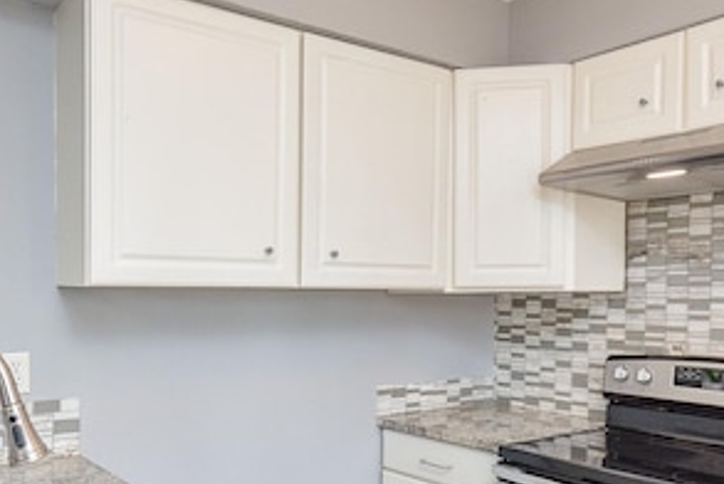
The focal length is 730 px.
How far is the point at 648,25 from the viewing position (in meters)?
2.16

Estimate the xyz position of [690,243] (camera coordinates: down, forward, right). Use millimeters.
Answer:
(12, 2308, 1027)

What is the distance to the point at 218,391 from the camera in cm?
216

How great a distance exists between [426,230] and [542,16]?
812mm

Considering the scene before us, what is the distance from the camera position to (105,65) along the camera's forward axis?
1747 millimetres

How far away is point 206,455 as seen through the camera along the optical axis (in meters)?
2.12

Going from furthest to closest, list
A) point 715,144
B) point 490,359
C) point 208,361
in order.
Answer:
point 490,359 → point 208,361 → point 715,144

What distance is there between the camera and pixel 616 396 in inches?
92.5

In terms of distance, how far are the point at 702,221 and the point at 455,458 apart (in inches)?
41.6

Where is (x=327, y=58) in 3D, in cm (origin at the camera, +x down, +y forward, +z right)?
(-52, 216, -10)

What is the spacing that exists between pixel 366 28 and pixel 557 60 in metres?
0.64

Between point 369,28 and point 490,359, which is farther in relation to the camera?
point 490,359

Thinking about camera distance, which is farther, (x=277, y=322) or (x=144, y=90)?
(x=277, y=322)

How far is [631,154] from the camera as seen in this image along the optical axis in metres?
2.02

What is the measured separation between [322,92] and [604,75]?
2.78ft

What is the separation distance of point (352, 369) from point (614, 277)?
3.02ft

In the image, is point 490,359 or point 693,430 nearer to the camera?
point 693,430

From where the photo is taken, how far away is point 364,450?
8.11ft

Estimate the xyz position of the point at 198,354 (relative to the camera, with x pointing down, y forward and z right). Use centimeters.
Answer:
(34, 213, -48)

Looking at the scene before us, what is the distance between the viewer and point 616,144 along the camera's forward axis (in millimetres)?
2170

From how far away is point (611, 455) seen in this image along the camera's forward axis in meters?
1.92

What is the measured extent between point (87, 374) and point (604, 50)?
69.6 inches

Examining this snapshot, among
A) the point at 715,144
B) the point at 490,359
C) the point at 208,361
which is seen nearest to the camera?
the point at 715,144
